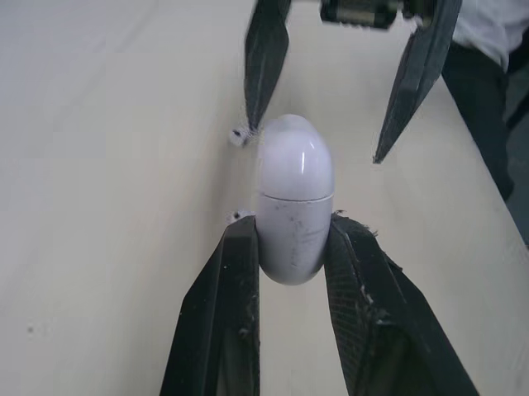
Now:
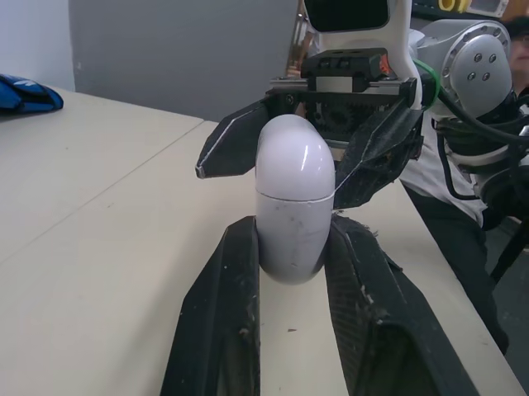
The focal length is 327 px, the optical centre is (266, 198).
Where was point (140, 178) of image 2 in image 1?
[121, 61]
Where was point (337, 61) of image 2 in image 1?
out of view
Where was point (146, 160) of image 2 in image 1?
[123, 36]
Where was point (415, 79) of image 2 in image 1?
out of view
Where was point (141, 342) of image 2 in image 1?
[161, 240]
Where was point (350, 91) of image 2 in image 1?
out of view
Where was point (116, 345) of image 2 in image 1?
[138, 245]
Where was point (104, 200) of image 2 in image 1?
[88, 94]
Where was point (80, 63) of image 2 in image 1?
out of view
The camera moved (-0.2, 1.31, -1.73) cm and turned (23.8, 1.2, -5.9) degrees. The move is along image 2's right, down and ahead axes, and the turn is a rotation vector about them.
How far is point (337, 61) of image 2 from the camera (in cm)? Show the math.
Match in image 1: out of view, so can't triangulate
Depth ≈ 15.6 cm
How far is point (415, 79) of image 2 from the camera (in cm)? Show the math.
Match in image 1: out of view, so can't triangulate
Depth ≈ 15.1 cm
